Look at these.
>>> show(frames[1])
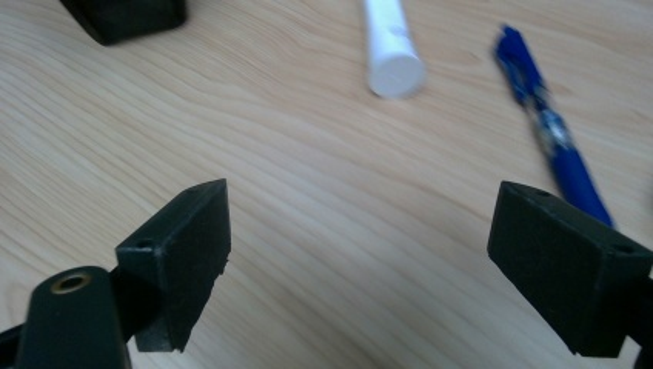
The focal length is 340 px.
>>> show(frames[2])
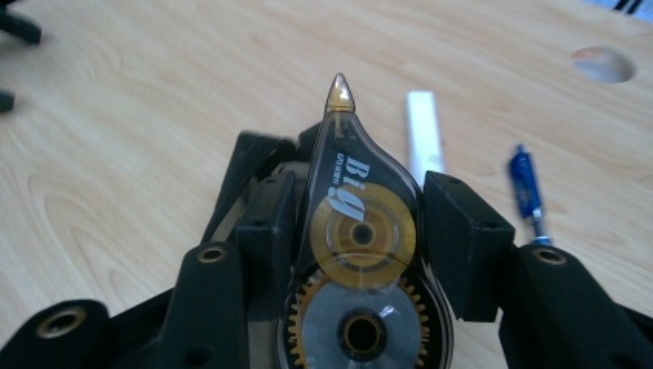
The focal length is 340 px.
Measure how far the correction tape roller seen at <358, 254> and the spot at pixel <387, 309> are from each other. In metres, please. 0.016
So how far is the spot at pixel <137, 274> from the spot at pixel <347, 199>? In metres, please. 0.185
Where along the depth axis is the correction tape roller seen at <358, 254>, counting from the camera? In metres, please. 0.090
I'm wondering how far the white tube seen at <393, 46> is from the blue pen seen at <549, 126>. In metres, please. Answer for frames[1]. 0.080
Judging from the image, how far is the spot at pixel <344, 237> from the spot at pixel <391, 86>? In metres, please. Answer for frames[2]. 0.230
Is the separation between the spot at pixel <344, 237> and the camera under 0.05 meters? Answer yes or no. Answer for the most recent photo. no
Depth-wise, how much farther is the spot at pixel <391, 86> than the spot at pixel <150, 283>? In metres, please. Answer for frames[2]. 0.080
